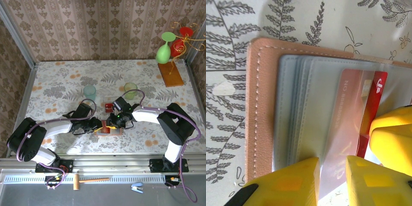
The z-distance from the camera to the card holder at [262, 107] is 6.9 cm.
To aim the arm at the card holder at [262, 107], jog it 3.0 cm to the left and 4.0 cm up.
